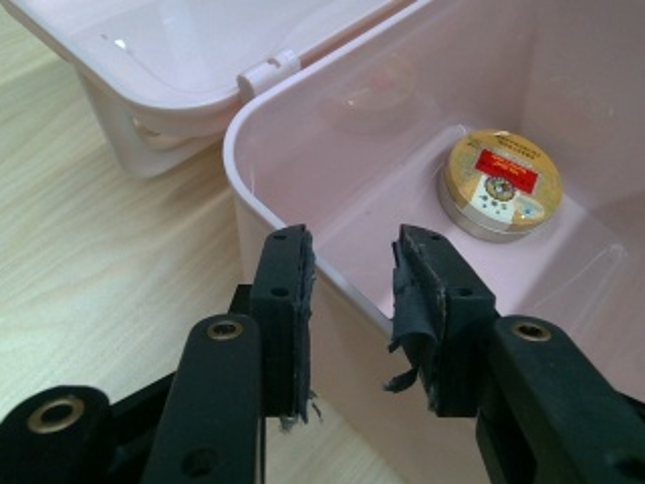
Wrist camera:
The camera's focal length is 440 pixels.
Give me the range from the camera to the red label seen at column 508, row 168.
265 mm
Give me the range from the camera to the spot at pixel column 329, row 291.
94 mm
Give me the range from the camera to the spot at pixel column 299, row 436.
204 mm
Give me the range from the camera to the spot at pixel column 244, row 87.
133 mm
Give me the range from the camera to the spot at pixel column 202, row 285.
233 mm
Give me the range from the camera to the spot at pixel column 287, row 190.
189 mm
